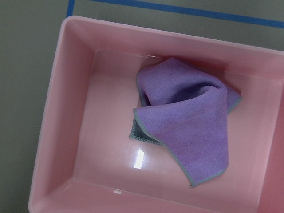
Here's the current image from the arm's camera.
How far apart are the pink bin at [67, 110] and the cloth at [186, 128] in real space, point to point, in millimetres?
~166 mm.

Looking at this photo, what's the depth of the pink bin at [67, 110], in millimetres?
~286 mm.

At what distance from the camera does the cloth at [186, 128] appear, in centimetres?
~27 cm.

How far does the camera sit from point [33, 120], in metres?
~0.35 m.

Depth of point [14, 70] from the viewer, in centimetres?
~35 cm.

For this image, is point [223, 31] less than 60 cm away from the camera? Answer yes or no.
Yes.

